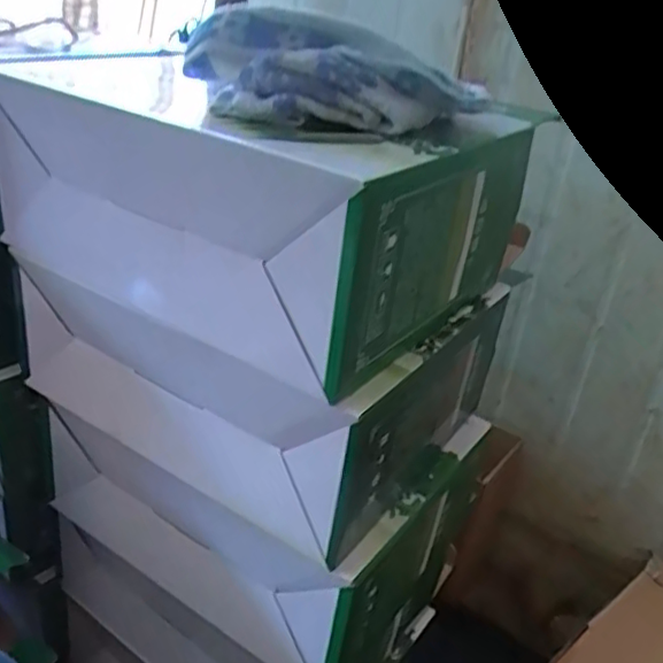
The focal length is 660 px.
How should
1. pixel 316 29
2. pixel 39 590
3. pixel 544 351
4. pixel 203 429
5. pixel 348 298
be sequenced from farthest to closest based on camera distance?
pixel 544 351
pixel 39 590
pixel 203 429
pixel 316 29
pixel 348 298

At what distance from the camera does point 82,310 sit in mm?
553

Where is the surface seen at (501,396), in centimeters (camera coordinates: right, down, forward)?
(24.9, 9.6, 97.4)

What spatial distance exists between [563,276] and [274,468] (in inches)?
20.73

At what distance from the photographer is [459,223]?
18.07 inches

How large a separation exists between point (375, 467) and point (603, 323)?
19.90 inches

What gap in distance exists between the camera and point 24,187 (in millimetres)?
536

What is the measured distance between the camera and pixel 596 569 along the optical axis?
0.937 metres

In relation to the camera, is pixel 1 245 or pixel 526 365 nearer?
pixel 1 245

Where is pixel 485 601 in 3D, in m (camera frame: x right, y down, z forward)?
(0.232, 0.407, 1.004)

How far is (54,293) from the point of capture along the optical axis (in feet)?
1.860

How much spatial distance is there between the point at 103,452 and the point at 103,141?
11.88 inches

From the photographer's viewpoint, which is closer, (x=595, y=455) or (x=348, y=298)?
(x=348, y=298)

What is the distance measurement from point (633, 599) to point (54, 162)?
0.794 metres

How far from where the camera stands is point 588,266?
2.729 ft

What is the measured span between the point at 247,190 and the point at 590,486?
686 millimetres

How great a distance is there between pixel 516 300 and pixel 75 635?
693 millimetres

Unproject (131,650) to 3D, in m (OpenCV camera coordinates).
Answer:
(-0.223, 0.356, 0.739)

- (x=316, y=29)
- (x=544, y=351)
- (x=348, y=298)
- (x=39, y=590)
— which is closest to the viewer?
(x=348, y=298)

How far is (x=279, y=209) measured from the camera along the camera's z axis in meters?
0.490

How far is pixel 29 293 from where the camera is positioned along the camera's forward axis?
580 millimetres

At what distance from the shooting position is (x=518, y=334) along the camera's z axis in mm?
926

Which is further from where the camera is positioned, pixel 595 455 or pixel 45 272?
pixel 595 455
